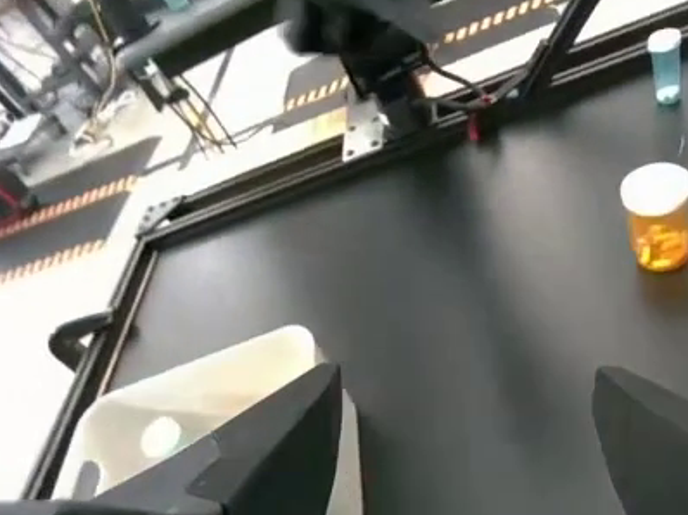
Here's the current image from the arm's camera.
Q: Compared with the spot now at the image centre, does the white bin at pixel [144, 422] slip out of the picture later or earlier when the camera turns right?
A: earlier
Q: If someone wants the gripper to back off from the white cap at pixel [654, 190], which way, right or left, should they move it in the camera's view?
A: left
